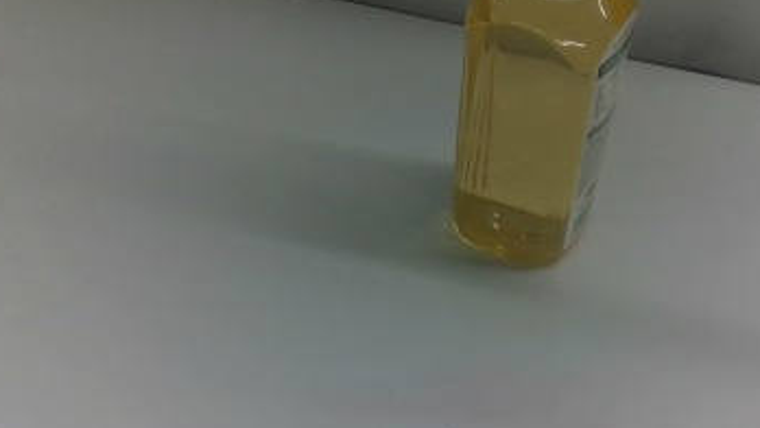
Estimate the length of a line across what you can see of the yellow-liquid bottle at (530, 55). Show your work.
True size ~ 6.0 cm
Endpoints: (465, 40), (616, 75)
Apparent size = sqrt((616 - 465)**2 + (75 - 40)**2) = 155 px
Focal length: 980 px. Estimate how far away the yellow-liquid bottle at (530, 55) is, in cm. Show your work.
Distance = focal length * true size / apparent size = 980 * 6.0 / 155 = 37.9 cm
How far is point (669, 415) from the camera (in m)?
0.408
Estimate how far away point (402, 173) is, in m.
0.506
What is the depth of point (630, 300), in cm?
45.1
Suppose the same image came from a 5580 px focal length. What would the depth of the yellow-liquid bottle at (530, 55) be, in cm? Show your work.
Distance = focal length * true size / apparent size = 5580 * 6.0 / 155 = 216.0 cm
